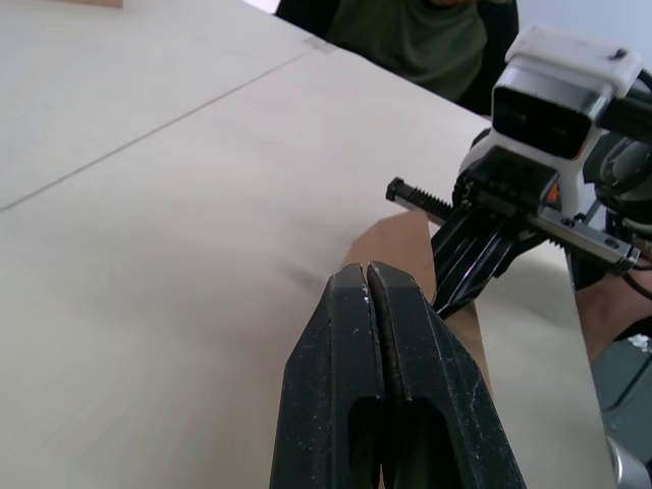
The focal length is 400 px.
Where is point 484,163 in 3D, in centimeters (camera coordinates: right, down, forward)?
(7.3, -3.7, 18.7)

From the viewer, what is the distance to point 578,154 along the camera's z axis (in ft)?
0.553

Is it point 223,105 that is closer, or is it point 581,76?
point 581,76

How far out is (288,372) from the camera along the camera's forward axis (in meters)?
0.063

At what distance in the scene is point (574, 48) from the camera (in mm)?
156

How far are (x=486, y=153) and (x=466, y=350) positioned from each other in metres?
0.150

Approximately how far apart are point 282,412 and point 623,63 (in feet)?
0.579

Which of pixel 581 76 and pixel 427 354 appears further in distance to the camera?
pixel 581 76

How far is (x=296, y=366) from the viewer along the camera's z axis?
64 millimetres

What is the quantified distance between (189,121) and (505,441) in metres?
0.365

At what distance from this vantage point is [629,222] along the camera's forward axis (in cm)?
31.0

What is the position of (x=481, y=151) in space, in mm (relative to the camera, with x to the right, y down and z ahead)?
(76, -45, 197)

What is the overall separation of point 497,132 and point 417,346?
15.7 cm

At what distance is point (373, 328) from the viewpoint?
0.222 ft

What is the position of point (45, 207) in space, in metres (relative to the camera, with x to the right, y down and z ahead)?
(-0.170, -0.022, 0.239)

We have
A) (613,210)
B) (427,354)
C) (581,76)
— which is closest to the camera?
(427,354)

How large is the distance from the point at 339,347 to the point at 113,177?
268 millimetres

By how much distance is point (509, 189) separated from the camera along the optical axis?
0.585ft

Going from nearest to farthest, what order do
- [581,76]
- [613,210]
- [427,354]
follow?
[427,354], [581,76], [613,210]

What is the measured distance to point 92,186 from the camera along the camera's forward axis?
26.3 cm

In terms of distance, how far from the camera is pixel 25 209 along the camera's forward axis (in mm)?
233
